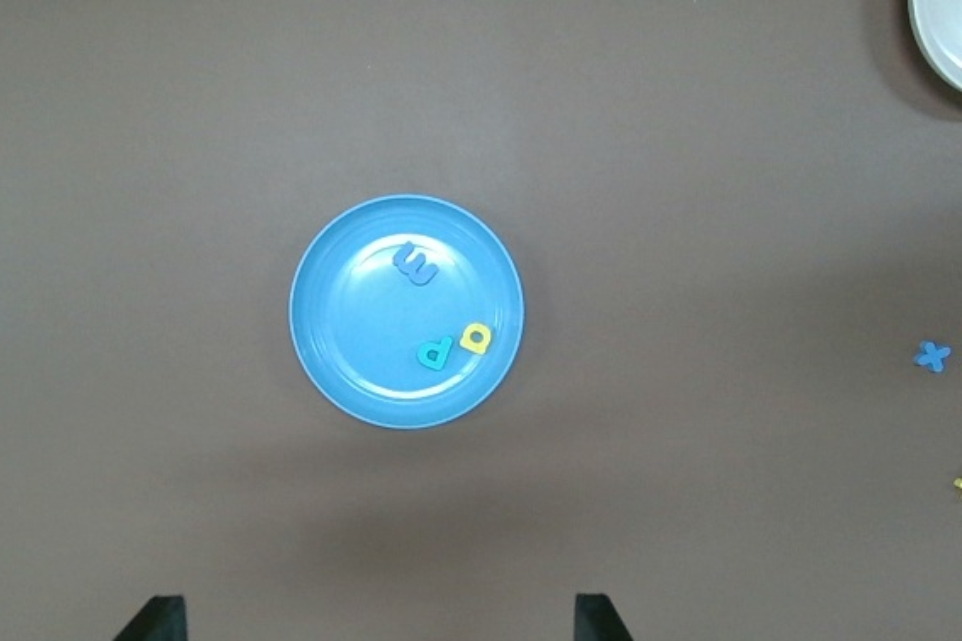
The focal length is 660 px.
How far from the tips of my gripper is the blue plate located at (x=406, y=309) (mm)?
423
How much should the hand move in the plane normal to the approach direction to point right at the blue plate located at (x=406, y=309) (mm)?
6 to the left, 70 up
